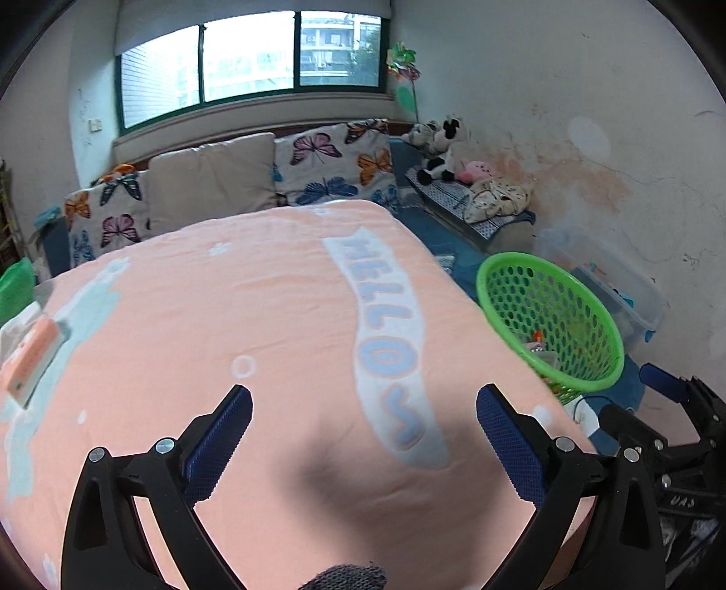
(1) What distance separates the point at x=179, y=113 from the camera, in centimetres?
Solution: From where the picture was taken, the point at x=179, y=113 is about 125.6 cm away.
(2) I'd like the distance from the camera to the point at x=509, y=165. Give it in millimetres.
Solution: The depth of the point at x=509, y=165 is 995 mm.
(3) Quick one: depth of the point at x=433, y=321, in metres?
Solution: Along the camera's viewing axis, the point at x=433, y=321 is 0.314 m out.
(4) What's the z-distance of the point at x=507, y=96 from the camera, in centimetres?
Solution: The point at x=507, y=96 is at a depth of 82.4 cm.
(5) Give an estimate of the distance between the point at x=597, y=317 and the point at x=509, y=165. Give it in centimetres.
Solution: Measured in 3D, the distance from the point at x=597, y=317 to the point at x=509, y=165 is 95.0 cm.
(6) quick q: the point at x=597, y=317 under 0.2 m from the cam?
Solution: no
